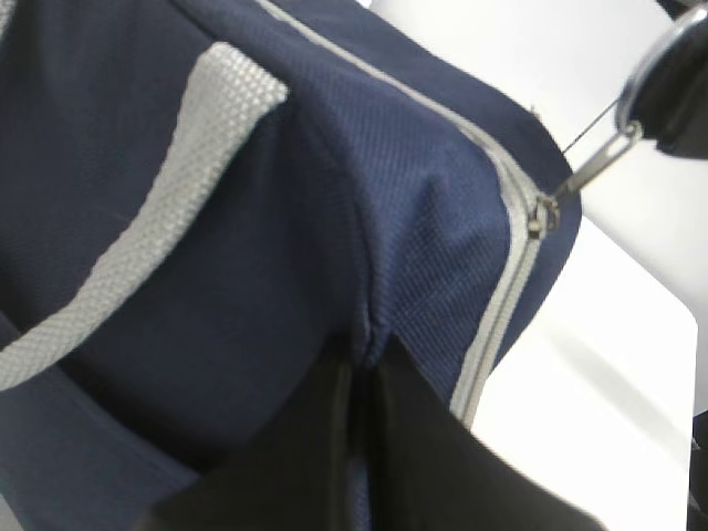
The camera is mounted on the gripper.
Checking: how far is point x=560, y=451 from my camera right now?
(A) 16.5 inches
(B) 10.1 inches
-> A
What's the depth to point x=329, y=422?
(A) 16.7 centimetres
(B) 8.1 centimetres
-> B
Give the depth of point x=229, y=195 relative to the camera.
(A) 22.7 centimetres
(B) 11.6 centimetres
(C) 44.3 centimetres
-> B
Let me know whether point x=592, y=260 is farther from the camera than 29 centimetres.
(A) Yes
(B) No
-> A
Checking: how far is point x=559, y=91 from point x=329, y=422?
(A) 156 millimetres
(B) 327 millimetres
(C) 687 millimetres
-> C
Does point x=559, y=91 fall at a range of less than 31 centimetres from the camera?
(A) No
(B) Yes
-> A
